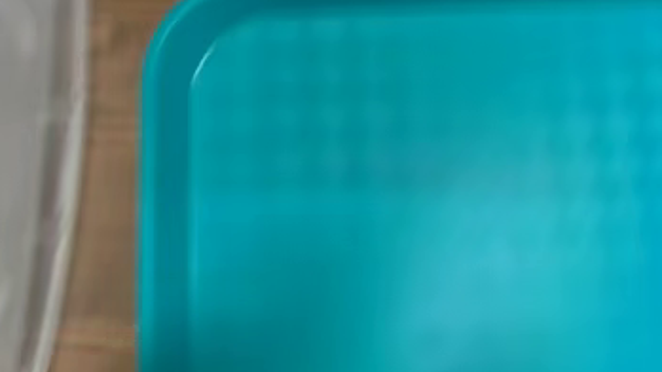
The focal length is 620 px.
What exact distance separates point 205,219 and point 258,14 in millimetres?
85

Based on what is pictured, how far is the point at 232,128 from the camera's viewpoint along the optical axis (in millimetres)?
250

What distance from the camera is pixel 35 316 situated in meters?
0.236

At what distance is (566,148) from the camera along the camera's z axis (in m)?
0.241

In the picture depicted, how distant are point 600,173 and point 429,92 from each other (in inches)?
2.97

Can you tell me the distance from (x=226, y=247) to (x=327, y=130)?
0.198 feet

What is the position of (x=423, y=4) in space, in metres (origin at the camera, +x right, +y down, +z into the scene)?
(0.038, -0.073, 0.254)

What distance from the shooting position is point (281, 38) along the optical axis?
256 mm

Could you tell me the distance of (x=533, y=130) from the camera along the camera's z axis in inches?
9.57

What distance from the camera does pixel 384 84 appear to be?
25.1 cm

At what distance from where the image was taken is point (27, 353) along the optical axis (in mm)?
235

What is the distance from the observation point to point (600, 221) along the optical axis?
9.20 inches

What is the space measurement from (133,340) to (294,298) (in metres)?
0.063

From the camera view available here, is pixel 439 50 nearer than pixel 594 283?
No

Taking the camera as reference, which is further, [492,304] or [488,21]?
[488,21]

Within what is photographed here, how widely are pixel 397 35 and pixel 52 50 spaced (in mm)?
136

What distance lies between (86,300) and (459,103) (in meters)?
0.164

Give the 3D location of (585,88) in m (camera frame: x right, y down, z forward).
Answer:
(0.103, -0.040, 0.245)

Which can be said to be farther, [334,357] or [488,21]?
[488,21]

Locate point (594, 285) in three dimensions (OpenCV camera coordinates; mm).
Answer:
(102, 38, 228)

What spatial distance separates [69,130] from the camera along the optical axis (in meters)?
0.249
